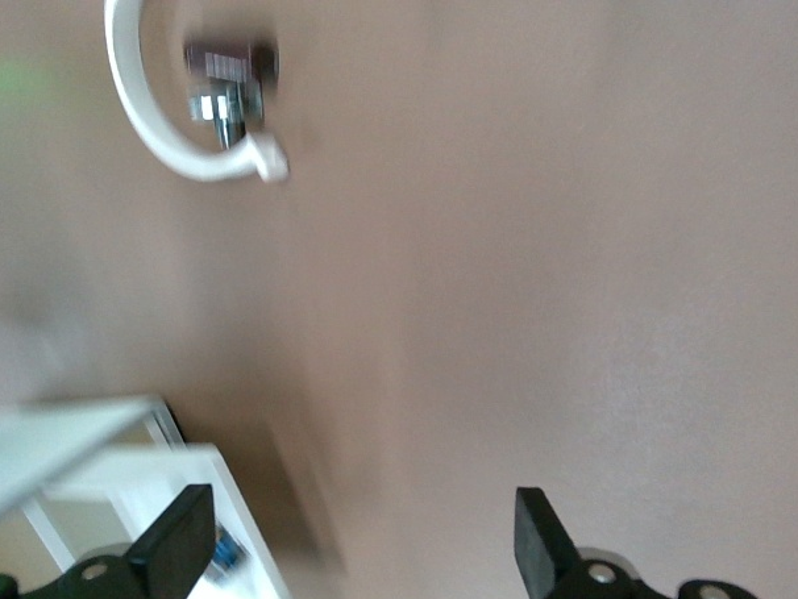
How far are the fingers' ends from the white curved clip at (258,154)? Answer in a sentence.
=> The Euclidean distance from the gripper fingertips to the white curved clip at (258,154) is 0.285 metres.
